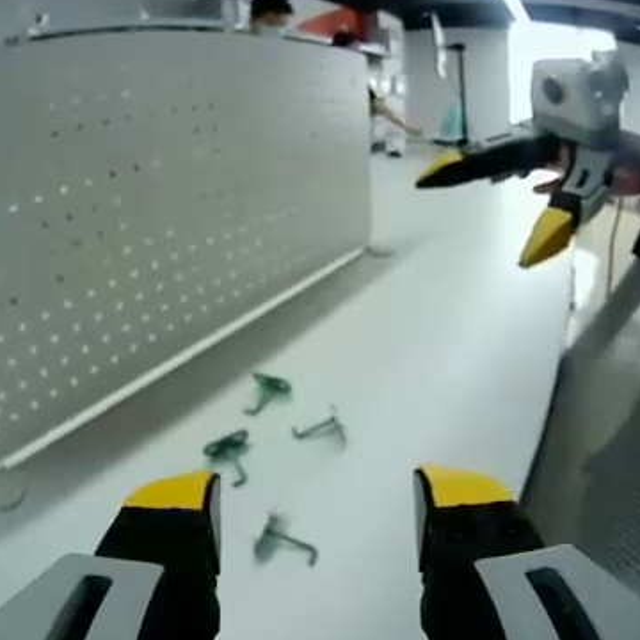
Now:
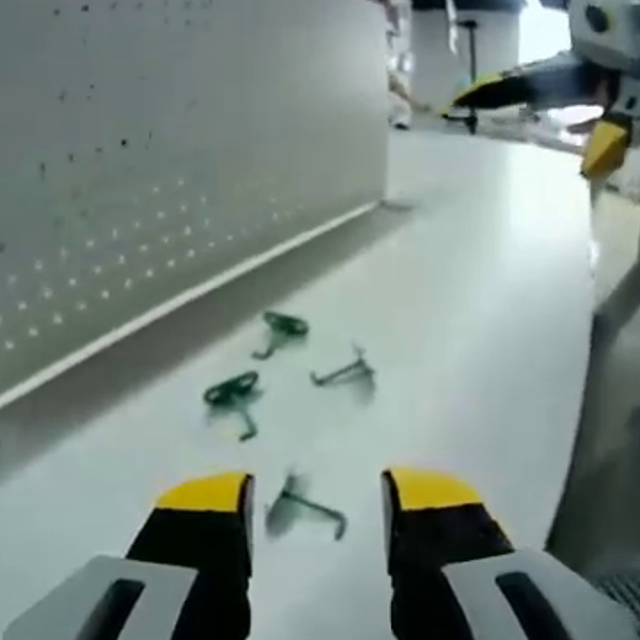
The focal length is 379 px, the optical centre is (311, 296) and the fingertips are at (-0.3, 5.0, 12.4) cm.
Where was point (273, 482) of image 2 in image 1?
[258, 520]
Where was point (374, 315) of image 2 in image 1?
[351, 371]
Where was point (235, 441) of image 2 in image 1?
[229, 487]
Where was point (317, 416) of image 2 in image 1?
[297, 467]
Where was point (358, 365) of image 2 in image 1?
[331, 421]
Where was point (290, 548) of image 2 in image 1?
[272, 573]
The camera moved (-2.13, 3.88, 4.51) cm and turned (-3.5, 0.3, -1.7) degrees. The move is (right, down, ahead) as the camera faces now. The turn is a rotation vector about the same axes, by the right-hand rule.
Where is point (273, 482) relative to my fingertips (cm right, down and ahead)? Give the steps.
In image 1: (258, 520)
Lens distortion: too large to triangulate
Depth ≈ 20.7 cm
Right of the camera ≈ -2.3 cm
Down from the camera ≈ 11.2 cm
From the fingertips = (right, down, depth) - fingertips = (-2.3, 11.2, 20.7) - (-0.3, 5.0, 12.4) = (-2.0, 6.2, 8.3) cm
Between the fingers? no
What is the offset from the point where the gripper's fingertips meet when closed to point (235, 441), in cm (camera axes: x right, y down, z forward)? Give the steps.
In image 1: (229, 487)
Lens distortion: too large to triangulate
Depth ≈ 23.4 cm
Right of the camera ≈ -5.0 cm
Down from the camera ≈ 9.6 cm
From the fingertips = (right, down, depth) - fingertips = (-5.0, 9.6, 23.4) - (-0.3, 5.0, 12.4) = (-4.7, 4.6, 11.0) cm
Between the fingers? no
